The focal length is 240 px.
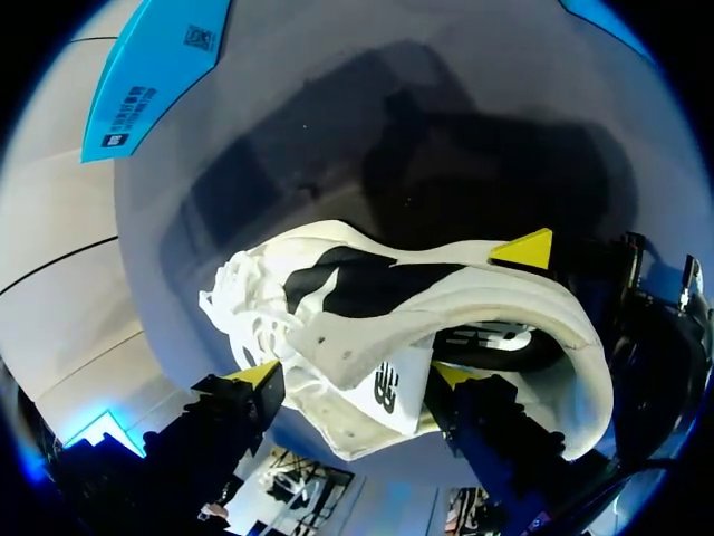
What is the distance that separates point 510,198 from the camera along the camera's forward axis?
5.12 inches

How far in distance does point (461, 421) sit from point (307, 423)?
29.7cm

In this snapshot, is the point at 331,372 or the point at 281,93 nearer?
the point at 331,372

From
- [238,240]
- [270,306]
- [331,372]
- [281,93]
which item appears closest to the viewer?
[331,372]

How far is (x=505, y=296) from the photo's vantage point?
0.081m

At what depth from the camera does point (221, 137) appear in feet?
0.635

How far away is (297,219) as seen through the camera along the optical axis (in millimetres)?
191

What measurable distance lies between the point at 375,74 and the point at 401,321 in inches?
6.88

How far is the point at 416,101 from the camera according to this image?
13.0 centimetres

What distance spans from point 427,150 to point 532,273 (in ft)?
0.340

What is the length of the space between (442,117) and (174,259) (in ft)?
1.267

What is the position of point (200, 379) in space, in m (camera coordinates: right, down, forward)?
(-0.338, 0.230, 0.395)

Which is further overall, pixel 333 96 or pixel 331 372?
pixel 333 96

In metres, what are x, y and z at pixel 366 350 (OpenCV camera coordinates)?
(0.004, 0.026, 0.077)

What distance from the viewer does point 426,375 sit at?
0.077m

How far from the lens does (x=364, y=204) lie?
168 mm

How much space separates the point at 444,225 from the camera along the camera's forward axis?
0.153m

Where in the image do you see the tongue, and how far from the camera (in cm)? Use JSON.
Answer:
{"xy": [374, 385], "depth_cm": 8.9}
